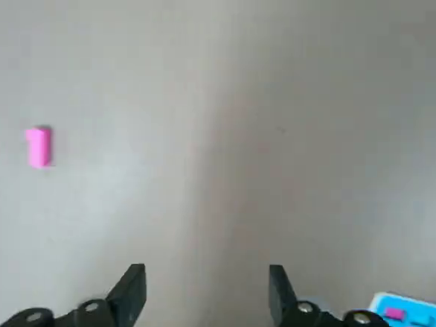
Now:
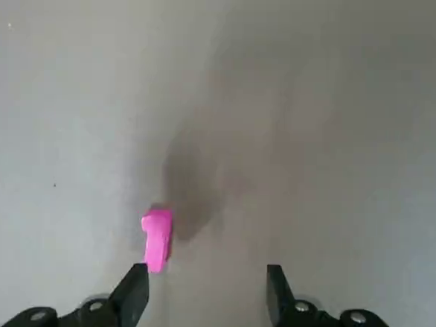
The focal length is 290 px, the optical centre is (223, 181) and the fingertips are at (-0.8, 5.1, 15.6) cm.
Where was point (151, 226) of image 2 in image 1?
[33, 136]
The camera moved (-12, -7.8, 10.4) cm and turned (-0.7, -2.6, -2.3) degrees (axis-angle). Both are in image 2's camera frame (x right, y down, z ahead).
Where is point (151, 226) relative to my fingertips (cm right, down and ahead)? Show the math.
Same point in image 1: (33, 136)
Lens distortion: small
Without the rotation = (33, 136) rotated by (0.7, 2.6, 2.3) degrees = (53, 127)
Disparity in y = 127 − 226 = -99 px
Pixels from centre = 127 − 181 = -54 px
Depth = (focal length × move down − pixels from centre × move ahead) / disparity = (290 × (-7.8) − (-54) × 10.4) / (-99) = (-2262 − (-561.6)) / (-99) = -1700.4 / (-99) = 17.2 cm
Right of the camera = (x − centre x) × depth / focal length = (151 − 223) × 17.2 / 290 = -4.3 cm
Down from the camera = (y − centre y) × depth / focal length = (226 − 181) × 17.2 / 290 = 2.7 cm
Offset = (right, down, depth) − fingertips = (-4.3, 2.7, 17.2) − (-0.8, 5.1, 15.6) = (-3.5, -2.4, 1.6) cm
Would closing now pinch that exact spot? no
